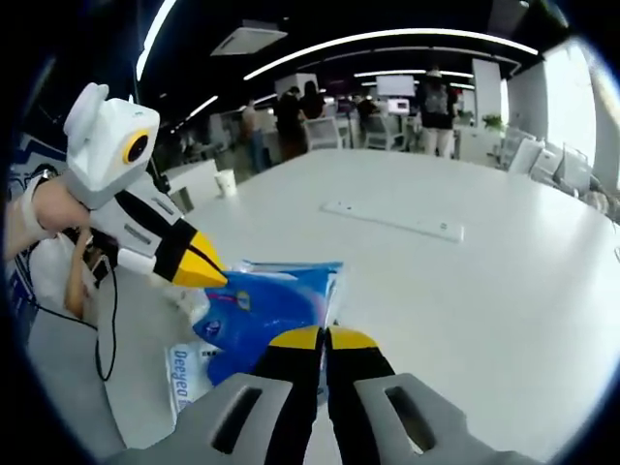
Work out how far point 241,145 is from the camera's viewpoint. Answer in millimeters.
3951 mm

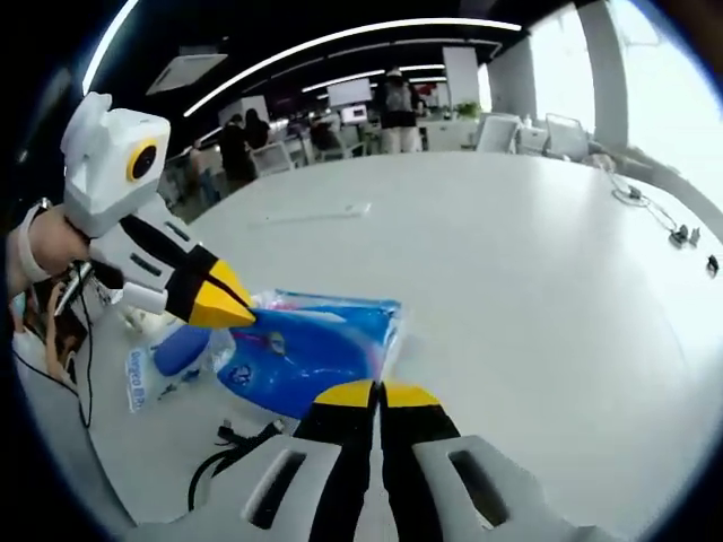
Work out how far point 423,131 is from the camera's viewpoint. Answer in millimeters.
2449 mm

